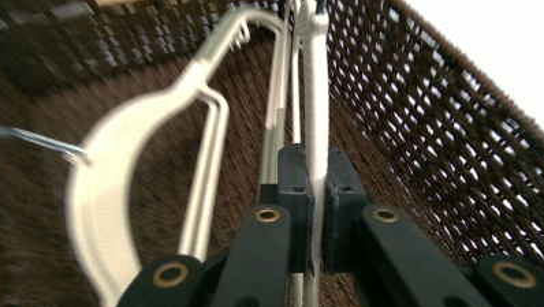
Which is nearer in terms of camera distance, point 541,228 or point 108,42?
point 541,228

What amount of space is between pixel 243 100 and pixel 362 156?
12.1cm

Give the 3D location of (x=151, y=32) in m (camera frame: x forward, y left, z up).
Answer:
(0.265, 0.108, 0.109)

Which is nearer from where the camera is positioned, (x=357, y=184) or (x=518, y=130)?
(x=357, y=184)

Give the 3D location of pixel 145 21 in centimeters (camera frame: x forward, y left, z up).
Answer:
(25.6, 10.9, 11.4)

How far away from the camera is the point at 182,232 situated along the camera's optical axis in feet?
0.710

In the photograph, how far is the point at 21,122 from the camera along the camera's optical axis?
0.733ft

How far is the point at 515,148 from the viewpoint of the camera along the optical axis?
0.153 metres

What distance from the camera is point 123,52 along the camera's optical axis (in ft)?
0.877

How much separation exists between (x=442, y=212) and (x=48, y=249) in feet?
0.891

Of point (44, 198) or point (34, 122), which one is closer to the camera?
point (44, 198)

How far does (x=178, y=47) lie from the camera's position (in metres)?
0.289

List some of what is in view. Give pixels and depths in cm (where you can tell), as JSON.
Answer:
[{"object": "white hanger", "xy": [316, 90]}, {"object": "basket wall", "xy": [440, 124], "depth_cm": 19.1}]

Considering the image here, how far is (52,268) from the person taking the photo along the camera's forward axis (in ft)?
0.599

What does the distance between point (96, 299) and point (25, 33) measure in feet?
0.642

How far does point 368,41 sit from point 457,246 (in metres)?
0.170

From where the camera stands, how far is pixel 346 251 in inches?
3.20

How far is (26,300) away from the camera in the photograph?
0.151m
